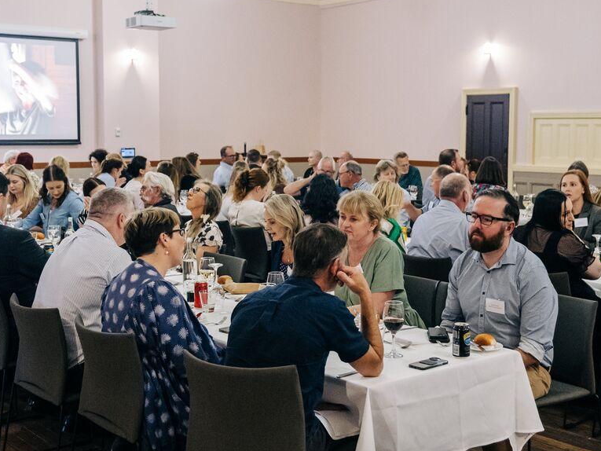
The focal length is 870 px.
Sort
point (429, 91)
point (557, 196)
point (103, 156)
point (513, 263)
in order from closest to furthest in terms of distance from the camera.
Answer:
point (513, 263) < point (557, 196) < point (103, 156) < point (429, 91)

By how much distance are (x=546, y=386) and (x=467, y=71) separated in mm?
9575

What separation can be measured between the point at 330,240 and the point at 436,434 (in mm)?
885

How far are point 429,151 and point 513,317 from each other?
32.4 ft

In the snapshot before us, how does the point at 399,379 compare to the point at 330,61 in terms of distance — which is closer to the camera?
the point at 399,379

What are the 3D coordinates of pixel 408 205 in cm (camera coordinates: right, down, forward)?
(105, -20, 842)

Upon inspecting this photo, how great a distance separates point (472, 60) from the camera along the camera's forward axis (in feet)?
41.5

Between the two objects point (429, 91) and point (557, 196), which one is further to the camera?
point (429, 91)

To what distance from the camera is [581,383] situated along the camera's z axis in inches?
153

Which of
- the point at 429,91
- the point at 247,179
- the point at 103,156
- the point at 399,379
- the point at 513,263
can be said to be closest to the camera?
the point at 399,379

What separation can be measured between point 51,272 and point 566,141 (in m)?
8.84

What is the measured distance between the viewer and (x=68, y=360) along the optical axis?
3885 millimetres

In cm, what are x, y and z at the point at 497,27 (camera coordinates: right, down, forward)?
(281, -282, 1222)

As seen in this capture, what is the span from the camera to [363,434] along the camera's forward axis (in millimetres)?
3077

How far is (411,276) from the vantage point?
182 inches

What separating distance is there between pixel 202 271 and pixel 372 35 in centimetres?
1002

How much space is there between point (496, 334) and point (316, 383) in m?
1.18

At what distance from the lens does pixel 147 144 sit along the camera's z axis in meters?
13.3

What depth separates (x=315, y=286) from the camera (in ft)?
9.83

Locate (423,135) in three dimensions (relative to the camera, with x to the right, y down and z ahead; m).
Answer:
(1.94, -1.42, 13.60)

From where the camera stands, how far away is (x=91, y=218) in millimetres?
4239

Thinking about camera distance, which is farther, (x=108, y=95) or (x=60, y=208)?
(x=108, y=95)

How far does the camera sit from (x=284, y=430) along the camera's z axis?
283 cm
